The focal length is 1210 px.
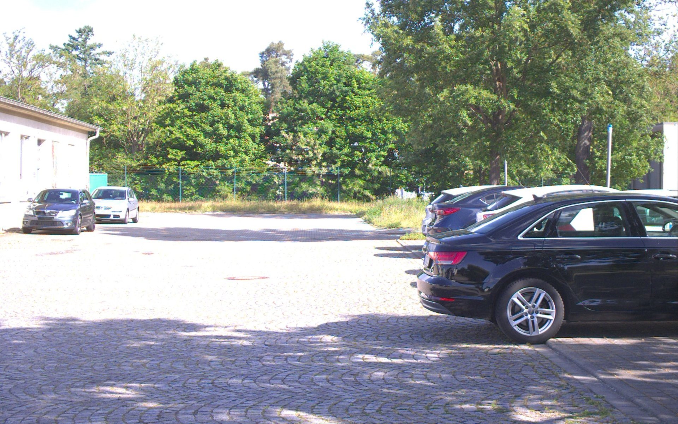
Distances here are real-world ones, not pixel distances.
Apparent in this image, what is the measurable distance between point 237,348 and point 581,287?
11.8ft

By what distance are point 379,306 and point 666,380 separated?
22.8 ft

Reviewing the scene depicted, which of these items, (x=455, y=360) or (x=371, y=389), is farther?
(x=455, y=360)

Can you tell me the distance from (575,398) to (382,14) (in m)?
25.9

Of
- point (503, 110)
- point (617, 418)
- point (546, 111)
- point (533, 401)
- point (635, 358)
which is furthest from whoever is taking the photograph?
point (546, 111)

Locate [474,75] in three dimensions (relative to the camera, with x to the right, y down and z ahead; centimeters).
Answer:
(351, -335, 3089)

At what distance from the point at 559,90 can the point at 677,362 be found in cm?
2095

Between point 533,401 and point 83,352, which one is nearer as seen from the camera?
point 533,401

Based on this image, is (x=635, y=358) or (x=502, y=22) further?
(x=502, y=22)

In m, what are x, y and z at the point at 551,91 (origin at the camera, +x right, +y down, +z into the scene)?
(5.61, -3.02, 31.63)

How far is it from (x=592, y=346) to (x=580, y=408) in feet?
10.3

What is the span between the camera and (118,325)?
15.2 m

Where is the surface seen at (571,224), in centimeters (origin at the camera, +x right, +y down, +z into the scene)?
(231, 16, 1186)

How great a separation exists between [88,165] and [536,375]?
4394 centimetres

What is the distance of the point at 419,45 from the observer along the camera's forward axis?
101 ft

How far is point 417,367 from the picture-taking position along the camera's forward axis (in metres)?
10.8

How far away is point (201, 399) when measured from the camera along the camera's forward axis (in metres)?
9.44

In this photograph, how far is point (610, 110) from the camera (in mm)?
33330

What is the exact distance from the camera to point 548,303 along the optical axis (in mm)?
11658

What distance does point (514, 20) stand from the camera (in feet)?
100.0

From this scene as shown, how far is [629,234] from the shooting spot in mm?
12095

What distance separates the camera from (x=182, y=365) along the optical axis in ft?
37.9

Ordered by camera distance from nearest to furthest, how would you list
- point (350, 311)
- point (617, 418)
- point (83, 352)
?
1. point (617, 418)
2. point (83, 352)
3. point (350, 311)
